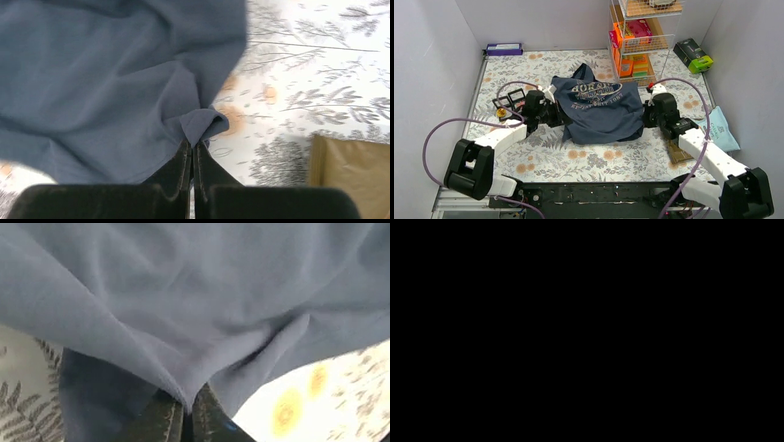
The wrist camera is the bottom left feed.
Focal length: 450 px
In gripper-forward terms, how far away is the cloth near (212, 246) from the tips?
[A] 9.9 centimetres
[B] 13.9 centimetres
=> [A]
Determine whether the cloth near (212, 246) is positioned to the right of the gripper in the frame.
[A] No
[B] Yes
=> [B]
